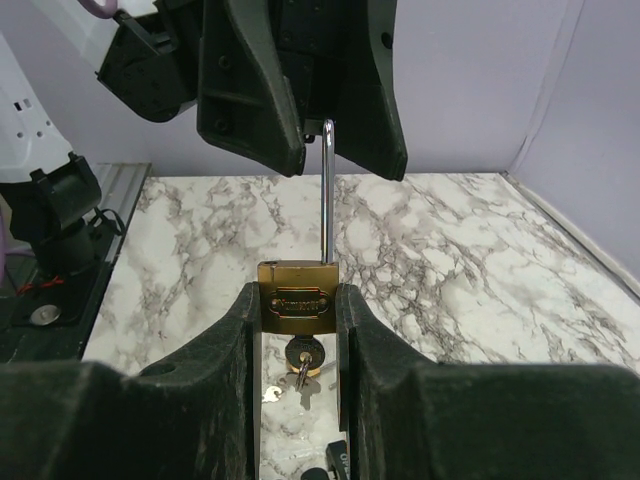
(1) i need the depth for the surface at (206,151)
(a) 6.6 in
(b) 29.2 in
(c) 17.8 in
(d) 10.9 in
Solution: (b)
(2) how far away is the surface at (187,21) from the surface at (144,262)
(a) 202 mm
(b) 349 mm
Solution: (b)
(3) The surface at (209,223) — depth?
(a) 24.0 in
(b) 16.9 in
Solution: (a)
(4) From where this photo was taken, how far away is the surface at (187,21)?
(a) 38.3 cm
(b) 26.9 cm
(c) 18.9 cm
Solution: (b)
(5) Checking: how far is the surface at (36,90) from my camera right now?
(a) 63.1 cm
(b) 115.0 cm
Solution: (a)
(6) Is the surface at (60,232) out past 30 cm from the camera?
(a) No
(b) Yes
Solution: (b)
